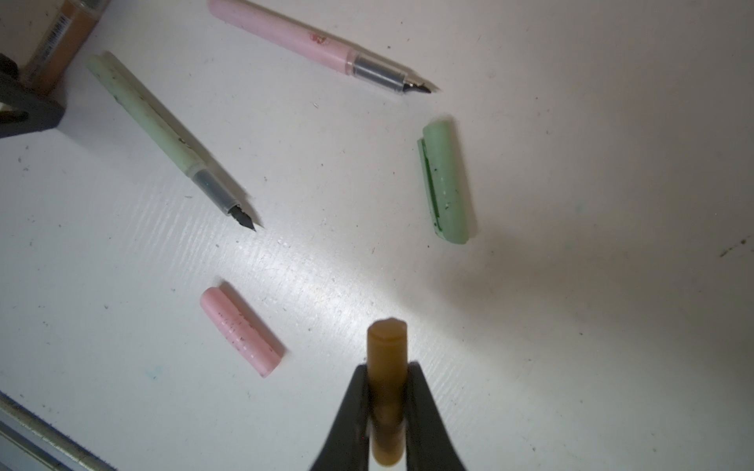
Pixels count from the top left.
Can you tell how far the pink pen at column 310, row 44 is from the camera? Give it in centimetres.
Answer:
about 13.0 cm
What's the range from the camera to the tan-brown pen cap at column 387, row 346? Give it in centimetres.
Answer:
about 7.7 cm
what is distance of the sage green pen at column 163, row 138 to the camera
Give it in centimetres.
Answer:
about 14.2 cm
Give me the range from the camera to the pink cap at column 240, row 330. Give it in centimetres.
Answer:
about 15.0 cm
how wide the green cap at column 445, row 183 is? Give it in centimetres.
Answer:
about 1.8 cm
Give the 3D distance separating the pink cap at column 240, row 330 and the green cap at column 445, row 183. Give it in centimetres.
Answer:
about 13.6 cm
